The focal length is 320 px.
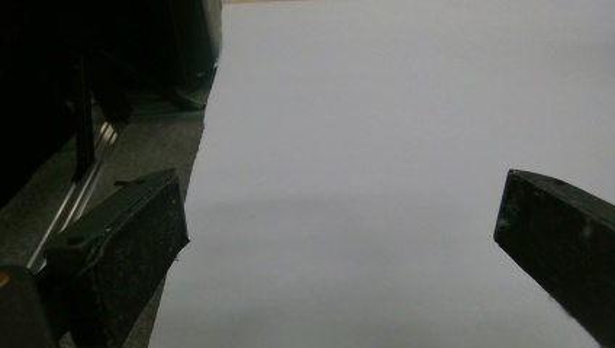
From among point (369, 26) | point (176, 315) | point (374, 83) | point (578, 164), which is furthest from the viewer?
point (369, 26)

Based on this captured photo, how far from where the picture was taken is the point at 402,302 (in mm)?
142

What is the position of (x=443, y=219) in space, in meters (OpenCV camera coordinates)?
(0.075, 0.025, 0.171)

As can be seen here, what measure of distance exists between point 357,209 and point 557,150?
0.141m

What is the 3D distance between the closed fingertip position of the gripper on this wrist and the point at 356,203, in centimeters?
7.2

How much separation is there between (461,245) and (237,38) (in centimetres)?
28.0

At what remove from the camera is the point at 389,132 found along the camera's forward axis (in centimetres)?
22.0

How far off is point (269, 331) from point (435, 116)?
0.183m

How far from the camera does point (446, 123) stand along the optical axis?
224mm

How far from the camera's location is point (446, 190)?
0.184m

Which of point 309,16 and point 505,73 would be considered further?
point 309,16

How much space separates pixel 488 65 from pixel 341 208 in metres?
0.204

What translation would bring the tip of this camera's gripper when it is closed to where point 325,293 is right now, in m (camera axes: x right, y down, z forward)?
(-0.001, 0.050, 0.035)

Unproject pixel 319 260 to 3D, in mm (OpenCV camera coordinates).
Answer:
(7, 44, 159)

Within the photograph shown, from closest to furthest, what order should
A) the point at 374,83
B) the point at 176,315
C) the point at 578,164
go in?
the point at 176,315, the point at 578,164, the point at 374,83

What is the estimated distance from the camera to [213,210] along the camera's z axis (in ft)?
0.603

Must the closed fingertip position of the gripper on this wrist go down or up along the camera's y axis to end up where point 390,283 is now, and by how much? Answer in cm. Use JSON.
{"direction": "down", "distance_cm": 4.6}

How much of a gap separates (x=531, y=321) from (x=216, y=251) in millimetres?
148

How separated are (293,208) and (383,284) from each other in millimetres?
64

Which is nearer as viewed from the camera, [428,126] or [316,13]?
[428,126]

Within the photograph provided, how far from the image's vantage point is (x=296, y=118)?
0.234 meters

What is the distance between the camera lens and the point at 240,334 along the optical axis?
136 mm

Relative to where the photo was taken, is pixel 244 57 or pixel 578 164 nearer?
pixel 578 164

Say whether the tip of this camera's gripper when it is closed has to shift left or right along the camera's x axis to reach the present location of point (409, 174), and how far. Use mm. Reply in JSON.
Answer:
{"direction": "right", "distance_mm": 53}

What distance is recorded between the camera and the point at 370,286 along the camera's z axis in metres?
0.148

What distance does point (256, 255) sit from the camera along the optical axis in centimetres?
16.2

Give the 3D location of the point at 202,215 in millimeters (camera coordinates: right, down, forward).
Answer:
(-60, 24, 182)
